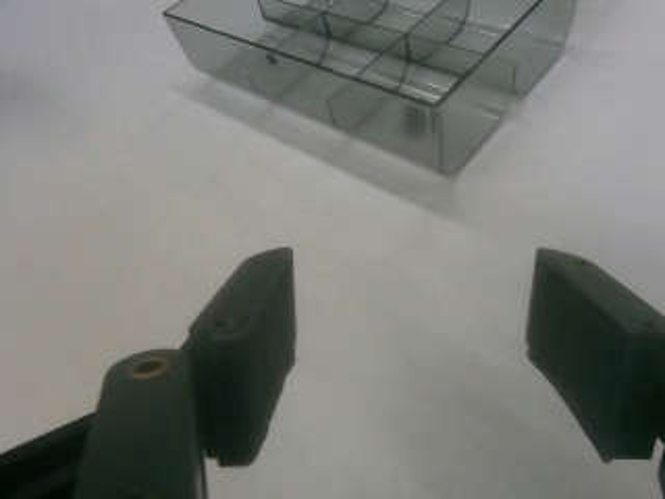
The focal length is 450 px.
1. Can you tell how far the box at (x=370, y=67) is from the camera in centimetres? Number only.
25.5
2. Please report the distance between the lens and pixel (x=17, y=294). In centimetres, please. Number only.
22.2
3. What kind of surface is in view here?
A plain, whitish flat surface.
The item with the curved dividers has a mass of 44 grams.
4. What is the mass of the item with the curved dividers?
Its mass is 44 grams.
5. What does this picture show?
It shows an open pair of dark gripper fingers in front of a see-through divided plastic container on a pale surface.
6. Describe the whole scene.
A clear, smoky-grey plastic tray with several compartments sits on a plain whitish surface, partly cut off by the top of the photo. Two dark gripper fingers reach in from the lower left and lower right, with an empty gap between them.
